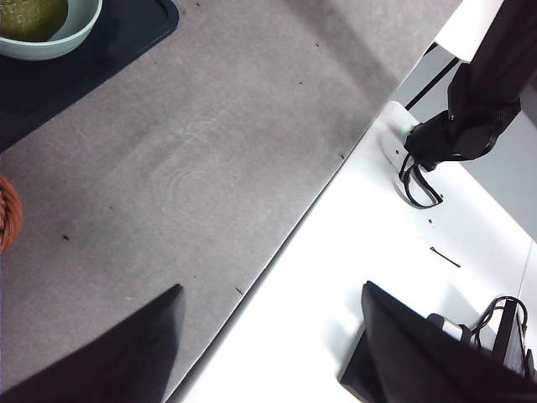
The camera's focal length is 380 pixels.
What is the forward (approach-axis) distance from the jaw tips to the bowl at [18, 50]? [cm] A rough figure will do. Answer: 23
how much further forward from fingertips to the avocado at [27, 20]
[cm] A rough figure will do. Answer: 25
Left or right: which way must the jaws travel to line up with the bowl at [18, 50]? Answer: left
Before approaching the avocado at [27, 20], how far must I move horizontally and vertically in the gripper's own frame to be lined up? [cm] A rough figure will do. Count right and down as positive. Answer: [-21, -10]
